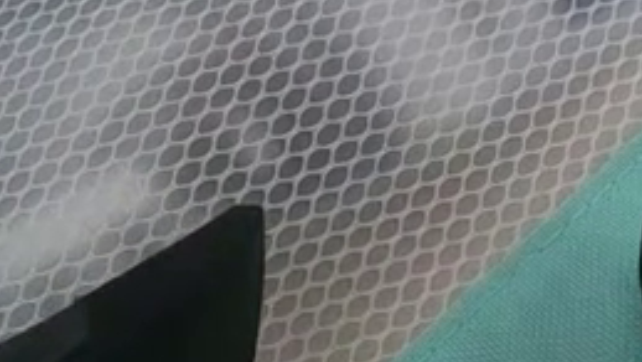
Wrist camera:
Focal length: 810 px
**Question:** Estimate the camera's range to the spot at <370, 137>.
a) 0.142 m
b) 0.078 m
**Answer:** a

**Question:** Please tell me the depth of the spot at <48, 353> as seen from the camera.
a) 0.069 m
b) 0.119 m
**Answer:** a

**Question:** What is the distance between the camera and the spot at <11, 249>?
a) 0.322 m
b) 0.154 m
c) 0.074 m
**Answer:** b

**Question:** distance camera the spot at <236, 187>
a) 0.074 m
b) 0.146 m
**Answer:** b

